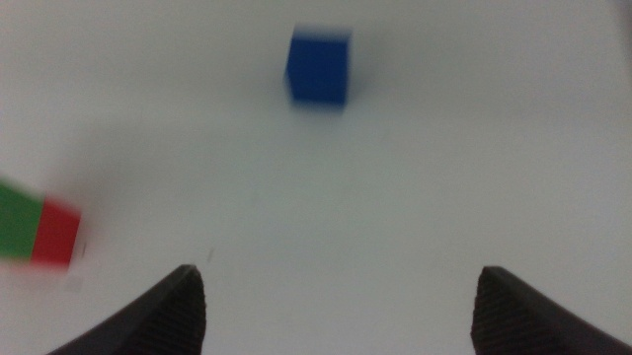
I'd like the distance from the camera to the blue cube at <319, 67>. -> around 36.6 centimeters
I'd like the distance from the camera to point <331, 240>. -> around 35.8 centimeters
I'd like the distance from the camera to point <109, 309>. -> around 34.6 centimeters
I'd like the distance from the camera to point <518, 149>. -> around 37.8 centimeters
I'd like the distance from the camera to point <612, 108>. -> around 38.8 centimeters
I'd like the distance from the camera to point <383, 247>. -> around 35.3 centimeters
